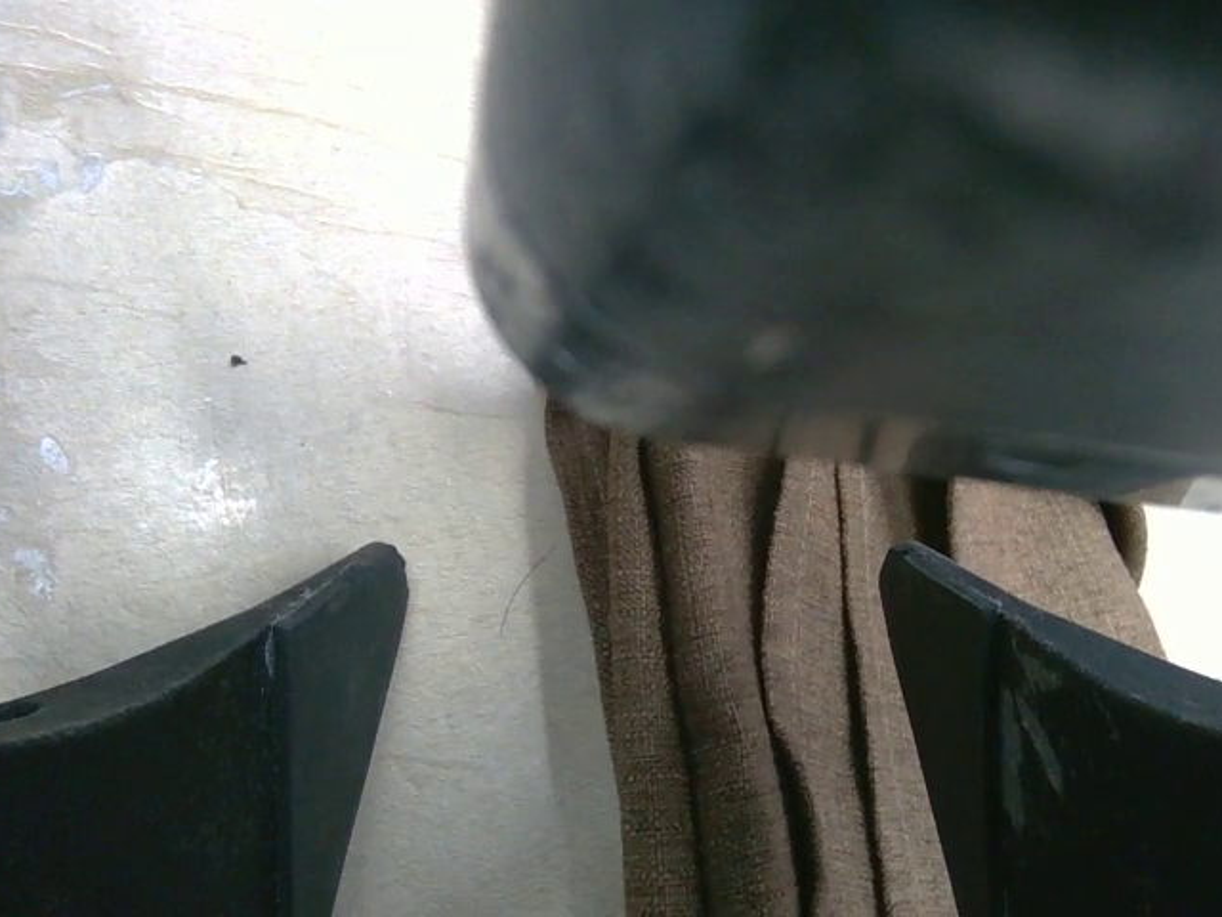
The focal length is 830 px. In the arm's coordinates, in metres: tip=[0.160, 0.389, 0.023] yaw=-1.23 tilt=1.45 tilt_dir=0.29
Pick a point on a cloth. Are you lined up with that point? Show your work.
Cloth: pixel (734, 543)
Going straight down, the gripper lands at: (609, 591)
Offset right in the image ≈ 0.027 m
Offset up in the image ≈ 0.015 m
Image right, in the arm's axes = (cos(yaw), sin(yaw)) = (cos(-1.23), sin(-1.23)) = (0.334, -0.942)
Image up, in the arm's axes = (-sin(yaw), cos(yaw)) = (0.942, 0.334)
Move = offset right · image right + offset up · image up = 0.027 · (0.334, -0.942) + 0.015 · (0.942, 0.334) = (0.023, -0.020) m
New position = tip + move = (0.160, 0.389) + (0.023, -0.020) = (0.183, 0.369) m
Length of the move = √(0.023² + (-0.020)²) = 0.030 m
Lined up (within 0.02 m)? 0.030 ≥ 0.02, so no
